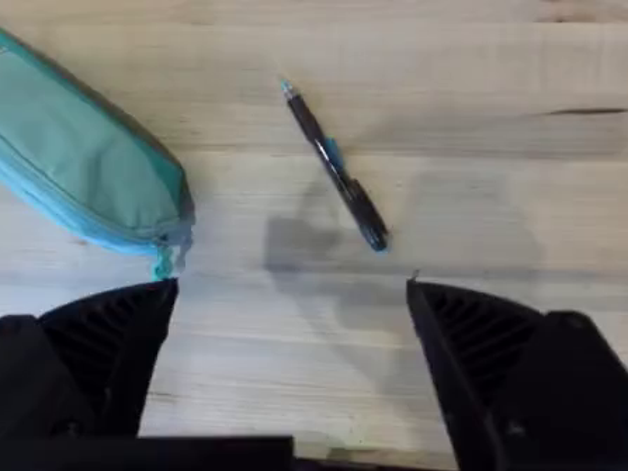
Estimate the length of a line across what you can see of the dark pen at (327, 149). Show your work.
Real span ≈ 14.4 cm
Opposite edges: (286, 79), (385, 249)
Span in pixels = √((385 − 286)² + (249 − 79)²) = 197 px
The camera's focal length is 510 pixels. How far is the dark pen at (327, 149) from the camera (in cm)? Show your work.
Distance = focal length × real span ÷ span in pixels = 510 × 14.4 ÷ 197 = 37.3 cm
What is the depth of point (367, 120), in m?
0.375
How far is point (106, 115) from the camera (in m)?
0.359
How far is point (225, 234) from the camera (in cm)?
40.0
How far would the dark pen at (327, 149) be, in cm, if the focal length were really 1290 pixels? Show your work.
Distance = focal length × real span ÷ span in pixels = 1290 × 14.4 ÷ 197 = 94.3 cm
